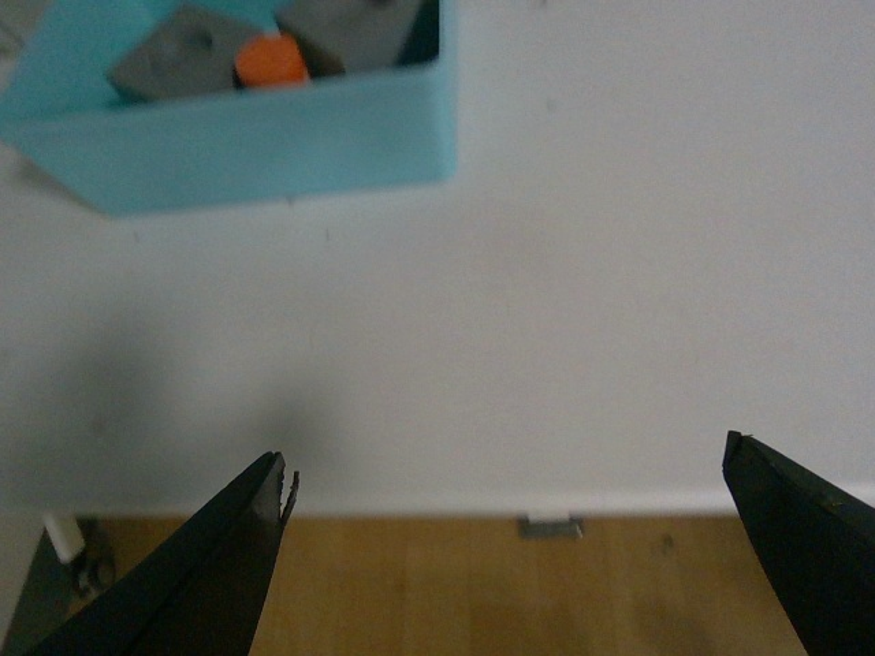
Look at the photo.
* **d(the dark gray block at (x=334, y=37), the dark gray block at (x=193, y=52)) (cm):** 12
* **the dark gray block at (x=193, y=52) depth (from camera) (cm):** 40
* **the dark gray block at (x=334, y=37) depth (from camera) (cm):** 37
